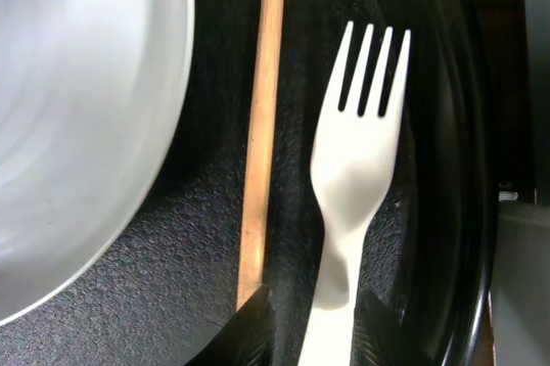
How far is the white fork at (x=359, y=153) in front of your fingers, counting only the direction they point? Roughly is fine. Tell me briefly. 1 in more.
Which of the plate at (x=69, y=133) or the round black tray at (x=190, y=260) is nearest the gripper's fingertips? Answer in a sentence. The round black tray sits closer.
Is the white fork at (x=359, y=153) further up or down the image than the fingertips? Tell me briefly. The white fork at (x=359, y=153) is further up in the image.
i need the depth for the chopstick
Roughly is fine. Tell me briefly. 4 in or so.
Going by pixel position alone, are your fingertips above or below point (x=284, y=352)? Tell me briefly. The fingertips appear above point (x=284, y=352) in the frame.
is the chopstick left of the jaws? yes
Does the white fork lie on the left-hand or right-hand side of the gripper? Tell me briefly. Confirmed: right.
